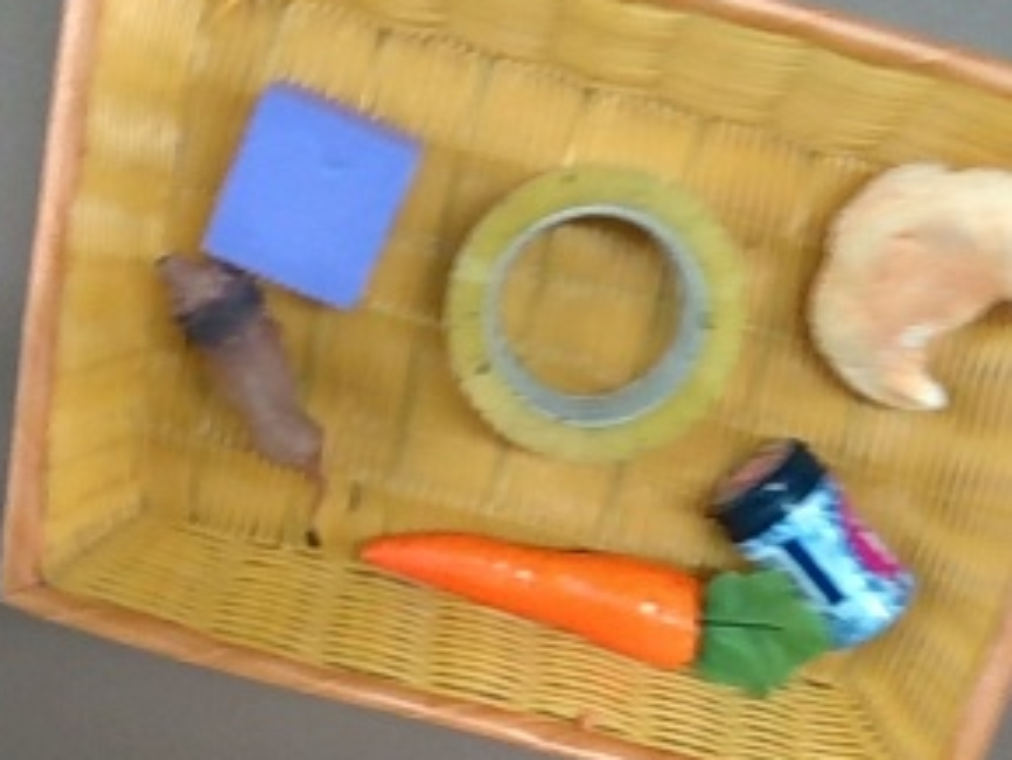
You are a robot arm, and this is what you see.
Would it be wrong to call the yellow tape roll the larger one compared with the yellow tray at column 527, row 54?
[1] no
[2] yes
2
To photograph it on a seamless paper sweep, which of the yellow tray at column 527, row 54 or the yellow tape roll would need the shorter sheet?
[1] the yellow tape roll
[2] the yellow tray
1
